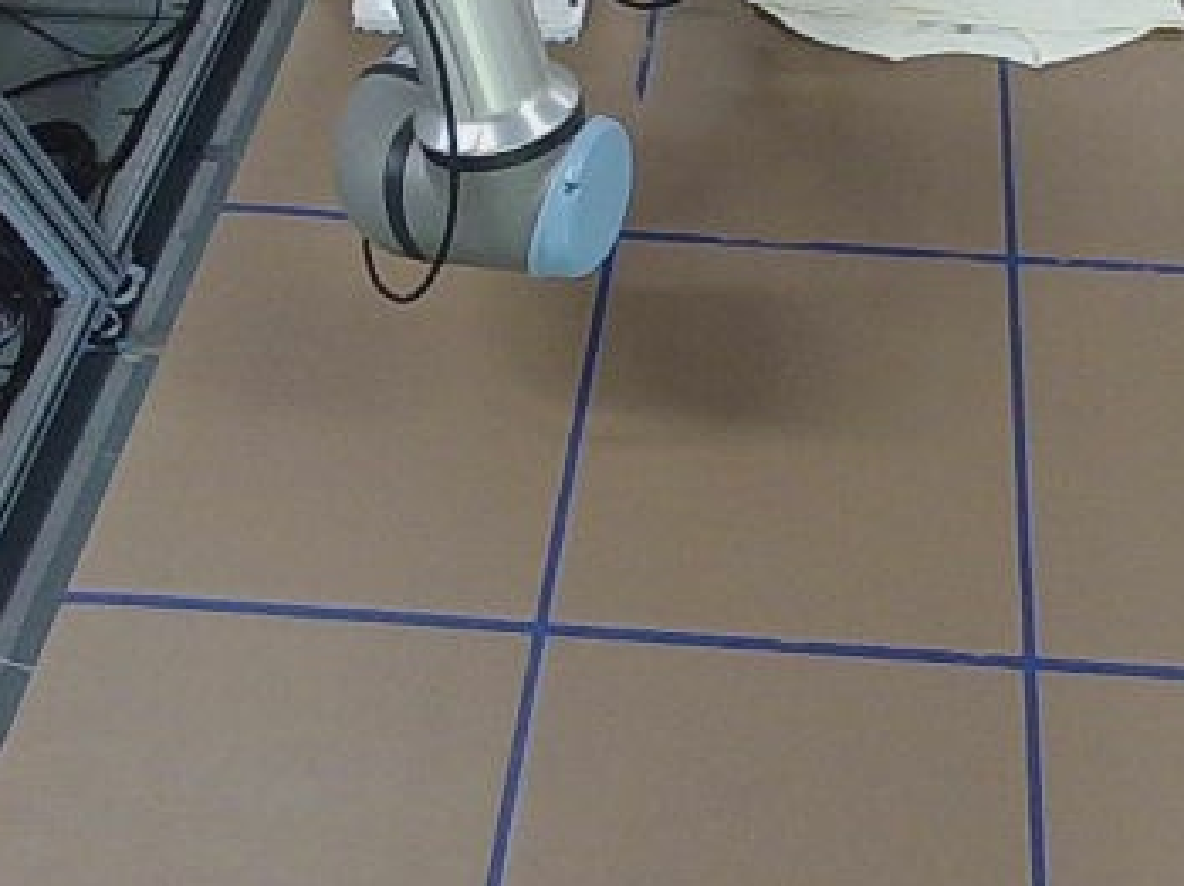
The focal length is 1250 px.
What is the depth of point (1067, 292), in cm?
122.0
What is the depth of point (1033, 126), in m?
1.344
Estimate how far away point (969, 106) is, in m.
1.354
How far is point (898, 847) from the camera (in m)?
0.930
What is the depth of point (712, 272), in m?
1.226
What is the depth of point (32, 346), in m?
2.010
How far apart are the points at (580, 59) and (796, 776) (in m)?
0.801
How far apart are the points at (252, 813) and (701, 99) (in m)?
0.794
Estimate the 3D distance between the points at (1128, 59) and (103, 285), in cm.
171.8
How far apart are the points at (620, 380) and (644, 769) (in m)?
0.348
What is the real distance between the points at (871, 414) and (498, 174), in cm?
45.1
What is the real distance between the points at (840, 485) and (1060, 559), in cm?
19.6
